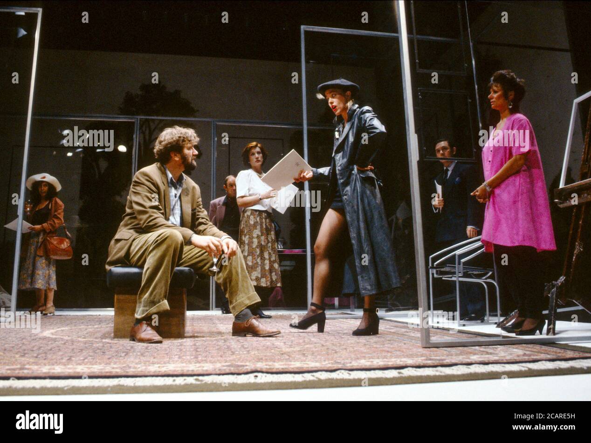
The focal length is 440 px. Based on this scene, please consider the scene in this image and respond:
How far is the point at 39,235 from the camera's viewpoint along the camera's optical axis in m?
4.49

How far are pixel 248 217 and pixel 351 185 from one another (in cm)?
188

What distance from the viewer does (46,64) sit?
17.4 ft

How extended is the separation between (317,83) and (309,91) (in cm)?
19

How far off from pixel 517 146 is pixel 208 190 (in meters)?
3.65

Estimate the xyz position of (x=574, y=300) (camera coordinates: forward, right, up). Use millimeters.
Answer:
(2584, 1647, -467)

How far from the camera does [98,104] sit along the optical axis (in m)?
5.32

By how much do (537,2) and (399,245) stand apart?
2493 mm

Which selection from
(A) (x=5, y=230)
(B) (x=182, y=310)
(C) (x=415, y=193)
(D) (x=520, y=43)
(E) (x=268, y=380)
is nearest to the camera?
(E) (x=268, y=380)

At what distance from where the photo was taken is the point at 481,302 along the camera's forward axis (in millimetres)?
3678

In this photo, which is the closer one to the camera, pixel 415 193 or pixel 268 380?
pixel 268 380

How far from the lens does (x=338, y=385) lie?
1513 millimetres

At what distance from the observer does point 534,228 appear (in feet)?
8.08

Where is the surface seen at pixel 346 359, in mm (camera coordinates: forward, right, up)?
(1890, 220, -595)

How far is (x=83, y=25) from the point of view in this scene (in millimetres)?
4891

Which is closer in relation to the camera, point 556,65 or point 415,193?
point 415,193

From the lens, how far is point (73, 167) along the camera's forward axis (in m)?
5.11

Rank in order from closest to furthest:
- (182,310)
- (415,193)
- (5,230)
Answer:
(415,193) → (182,310) → (5,230)

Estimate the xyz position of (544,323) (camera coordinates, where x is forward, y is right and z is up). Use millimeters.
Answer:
(2514, 1426, -585)

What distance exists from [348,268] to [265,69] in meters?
3.78

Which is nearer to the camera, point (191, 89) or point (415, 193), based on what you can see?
point (415, 193)

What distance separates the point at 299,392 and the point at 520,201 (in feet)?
5.81

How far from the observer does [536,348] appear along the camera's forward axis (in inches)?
87.0
